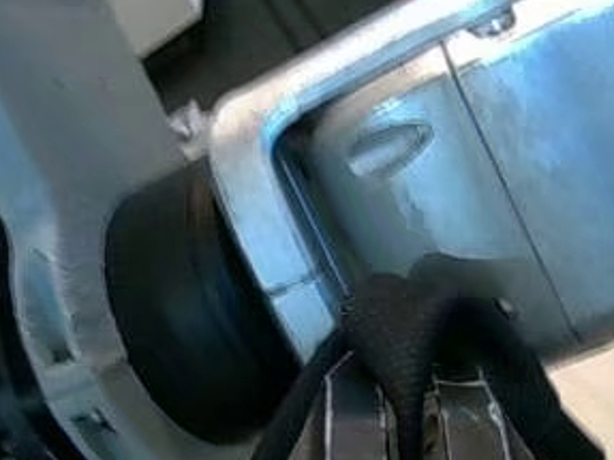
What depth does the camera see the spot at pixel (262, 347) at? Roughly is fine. It's 5 inches away.
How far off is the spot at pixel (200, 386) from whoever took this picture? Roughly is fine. About 5 inches from the camera.
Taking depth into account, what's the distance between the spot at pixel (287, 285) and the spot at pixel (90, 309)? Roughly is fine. Around 1 inch, point to point.
